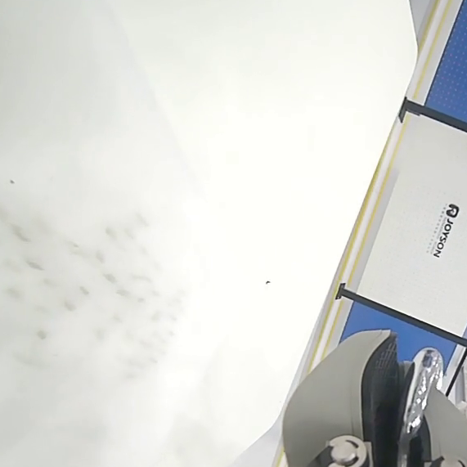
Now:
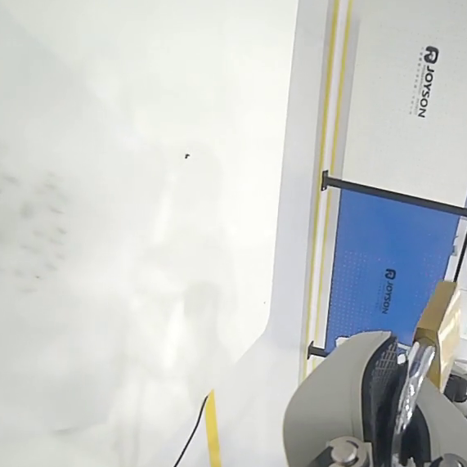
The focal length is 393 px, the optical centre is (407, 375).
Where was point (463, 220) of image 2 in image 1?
[459, 348]
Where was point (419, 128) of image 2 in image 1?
[433, 265]
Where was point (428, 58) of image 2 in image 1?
[450, 213]
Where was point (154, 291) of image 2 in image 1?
[205, 385]
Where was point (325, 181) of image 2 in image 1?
[341, 292]
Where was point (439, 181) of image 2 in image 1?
[442, 310]
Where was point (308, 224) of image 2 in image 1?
[317, 325]
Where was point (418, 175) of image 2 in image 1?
[425, 302]
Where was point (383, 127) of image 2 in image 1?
[401, 258]
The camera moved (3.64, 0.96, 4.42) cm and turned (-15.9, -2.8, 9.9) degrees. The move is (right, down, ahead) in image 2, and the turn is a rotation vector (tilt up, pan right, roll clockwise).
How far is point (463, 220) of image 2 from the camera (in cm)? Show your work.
In image 1: (459, 348)
Lens distortion: small
Without the rotation = (459, 348) rotated by (15.9, 2.8, -9.9) degrees = (467, 222)
Shift in x = 467 - 463 = 4 px, too small to triangulate
Depth by eye ~ 299.0 cm
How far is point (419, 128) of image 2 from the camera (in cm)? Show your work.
In image 1: (433, 265)
Lens distortion: too large to triangulate
Depth by eye ~ 269.0 cm
